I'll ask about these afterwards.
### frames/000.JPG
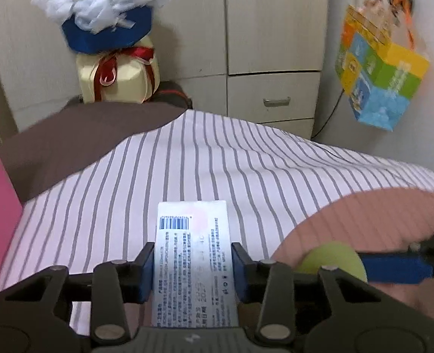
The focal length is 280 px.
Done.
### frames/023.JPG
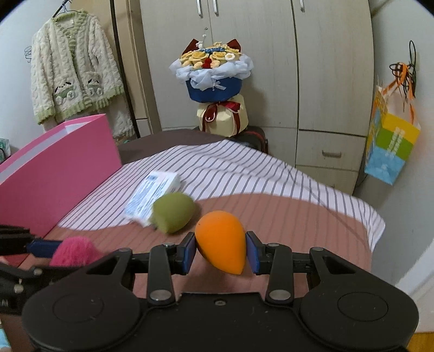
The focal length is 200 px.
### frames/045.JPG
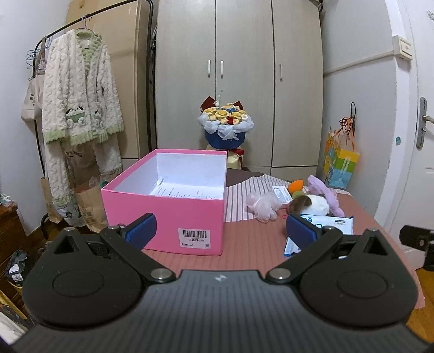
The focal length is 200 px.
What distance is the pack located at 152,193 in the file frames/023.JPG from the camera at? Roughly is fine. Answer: 24 centimeters
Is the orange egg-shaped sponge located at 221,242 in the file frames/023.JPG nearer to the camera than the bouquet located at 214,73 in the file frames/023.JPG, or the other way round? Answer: the orange egg-shaped sponge
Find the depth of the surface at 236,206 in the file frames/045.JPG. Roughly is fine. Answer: 48 centimeters
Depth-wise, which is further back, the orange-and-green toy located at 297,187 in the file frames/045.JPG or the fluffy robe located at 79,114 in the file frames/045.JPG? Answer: the fluffy robe
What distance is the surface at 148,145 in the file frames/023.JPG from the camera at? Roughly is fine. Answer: 43 centimeters
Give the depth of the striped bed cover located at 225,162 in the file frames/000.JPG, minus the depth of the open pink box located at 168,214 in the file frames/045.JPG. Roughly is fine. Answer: -5 centimeters
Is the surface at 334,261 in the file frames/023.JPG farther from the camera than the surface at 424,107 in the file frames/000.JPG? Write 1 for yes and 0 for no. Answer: 0
